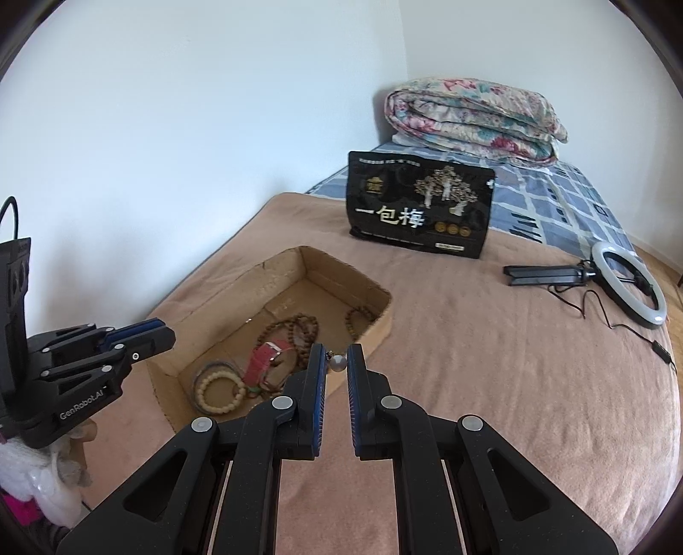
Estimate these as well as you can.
3D distance between the pink blanket at x=512, y=384 and pixel x=226, y=182: 58.0 centimetres
the red watch at x=265, y=358 distance to camera: 23.5 centimetres
depth at the folded floral quilt at x=474, y=116: 73.3 centimetres
pixel x=226, y=182 depth estimate: 47.0 centimetres
the pink blanket at x=512, y=384/the black snack bag at x=419, y=204 closer to camera: The pink blanket
